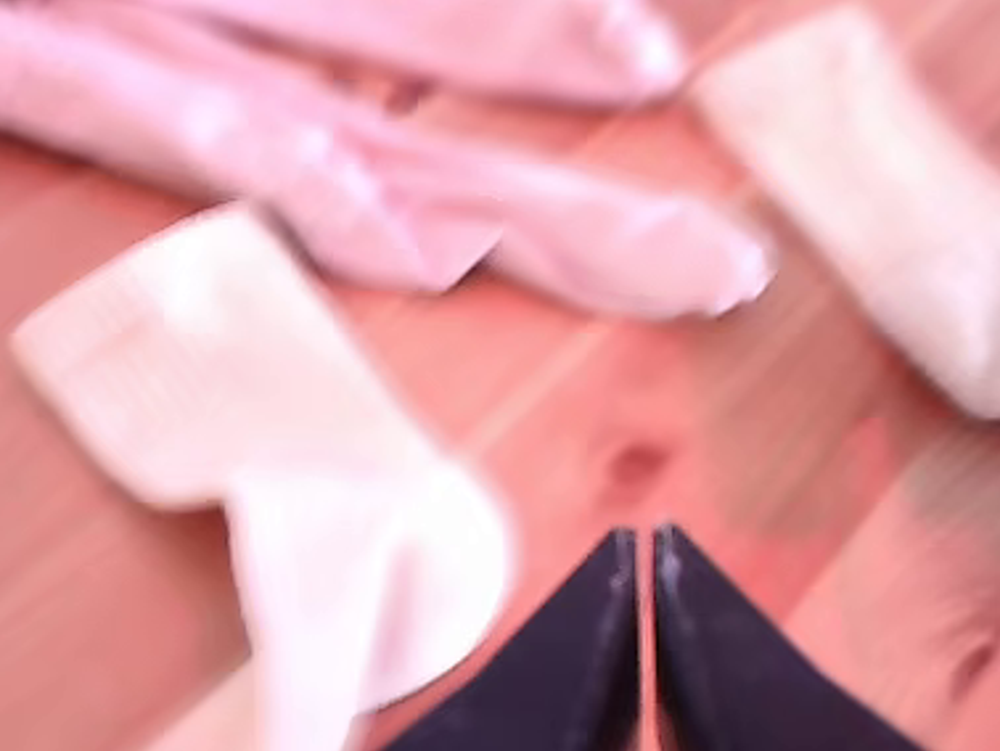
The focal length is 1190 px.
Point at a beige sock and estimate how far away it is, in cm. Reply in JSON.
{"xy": [197, 363], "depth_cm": 30.5}
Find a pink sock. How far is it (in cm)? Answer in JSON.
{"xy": [115, 80], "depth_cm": 33.7}
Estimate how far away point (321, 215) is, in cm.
32.9
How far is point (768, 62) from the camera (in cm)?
38.4
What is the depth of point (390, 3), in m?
0.388
